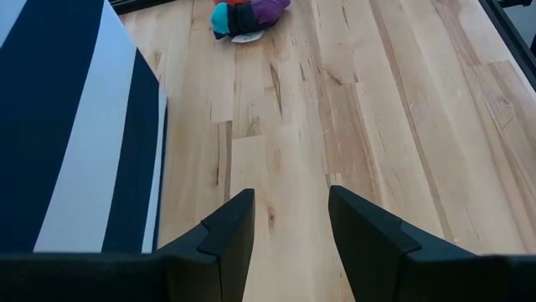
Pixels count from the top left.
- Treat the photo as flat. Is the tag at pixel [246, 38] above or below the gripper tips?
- above
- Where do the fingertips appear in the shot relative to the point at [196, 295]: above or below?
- above
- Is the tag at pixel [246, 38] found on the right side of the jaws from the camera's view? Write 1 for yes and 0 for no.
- 0
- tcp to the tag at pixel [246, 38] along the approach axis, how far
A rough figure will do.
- approximately 0.40 metres
